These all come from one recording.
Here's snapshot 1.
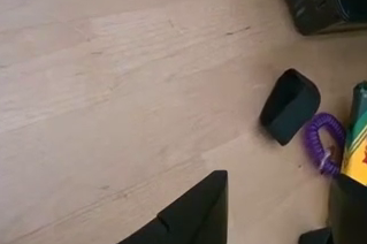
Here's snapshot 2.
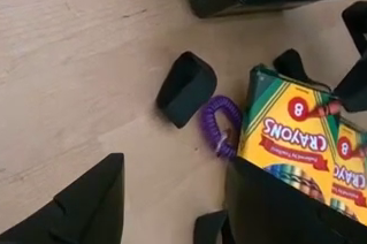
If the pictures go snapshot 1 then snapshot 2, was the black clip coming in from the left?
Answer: no
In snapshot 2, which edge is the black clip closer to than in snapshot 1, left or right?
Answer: left
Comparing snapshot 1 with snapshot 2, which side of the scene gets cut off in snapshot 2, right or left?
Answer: left
